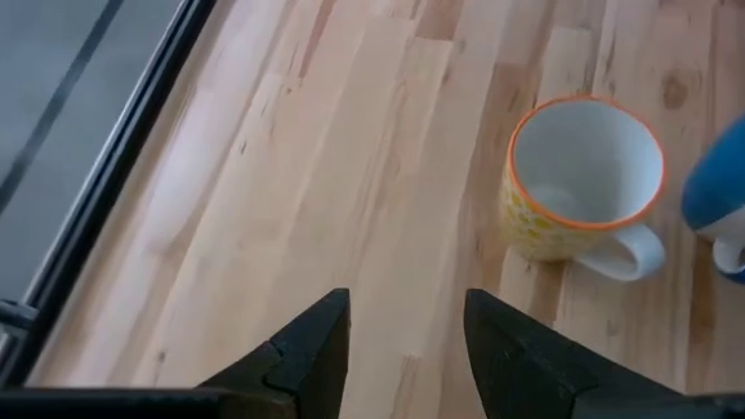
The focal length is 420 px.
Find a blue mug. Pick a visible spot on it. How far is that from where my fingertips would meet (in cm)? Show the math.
Where the fingertips would meet: at (414, 308), depth ≈ 11.0 cm
Blue mug: at (735, 192), depth ≈ 24.9 cm
Ahead = object depth − fingertip depth = 24.9 − 11.0 = 13.9 cm
Right of the fingertips ≈ 20.7 cm
Down from the fingertips ≈ -4.5 cm
Straight-line distance = √(ahead² + right² + down²) = √(13.9² + 20.7² + (-4.5)²) = 25.3 cm
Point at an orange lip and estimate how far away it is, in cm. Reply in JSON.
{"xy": [592, 226], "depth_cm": 22.2}
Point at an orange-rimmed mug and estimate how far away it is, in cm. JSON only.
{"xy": [583, 179], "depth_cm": 30.3}
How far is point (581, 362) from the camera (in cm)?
6.8
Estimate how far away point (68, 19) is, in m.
1.758
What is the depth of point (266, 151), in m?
0.393
